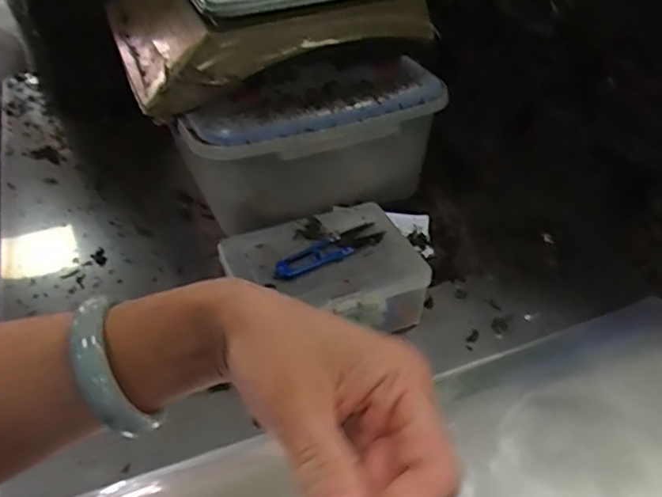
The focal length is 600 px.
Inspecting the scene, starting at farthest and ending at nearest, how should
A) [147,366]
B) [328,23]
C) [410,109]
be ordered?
[410,109]
[328,23]
[147,366]

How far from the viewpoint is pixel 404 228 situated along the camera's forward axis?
70.3cm

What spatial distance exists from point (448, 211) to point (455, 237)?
44 mm

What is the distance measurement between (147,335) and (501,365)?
1.213 feet

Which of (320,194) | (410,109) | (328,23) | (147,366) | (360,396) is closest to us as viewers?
(360,396)

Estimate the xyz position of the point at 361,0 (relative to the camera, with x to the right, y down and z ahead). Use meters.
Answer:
(0.028, -0.227, 0.546)

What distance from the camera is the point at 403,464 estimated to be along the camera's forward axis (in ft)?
0.679

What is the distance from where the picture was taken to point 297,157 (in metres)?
0.598

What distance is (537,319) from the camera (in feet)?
2.009

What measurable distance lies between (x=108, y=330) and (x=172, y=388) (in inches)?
1.65

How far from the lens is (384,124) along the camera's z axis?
0.627 meters

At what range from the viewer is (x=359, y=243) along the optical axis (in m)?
0.580

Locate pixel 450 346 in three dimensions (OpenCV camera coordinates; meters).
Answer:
(0.115, 0.094, 0.575)

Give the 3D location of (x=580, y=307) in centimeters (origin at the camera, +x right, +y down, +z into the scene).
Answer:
(26.6, 6.3, 63.2)

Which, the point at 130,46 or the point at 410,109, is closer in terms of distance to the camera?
the point at 130,46

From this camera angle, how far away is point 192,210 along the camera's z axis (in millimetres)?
704

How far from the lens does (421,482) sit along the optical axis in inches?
7.80

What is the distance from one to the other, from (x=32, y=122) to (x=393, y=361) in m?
0.698

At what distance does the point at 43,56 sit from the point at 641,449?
774 millimetres

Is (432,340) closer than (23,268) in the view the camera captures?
Yes

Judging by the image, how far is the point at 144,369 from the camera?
28.3cm

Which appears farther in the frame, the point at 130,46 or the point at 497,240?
the point at 497,240

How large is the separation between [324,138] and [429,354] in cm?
23.7
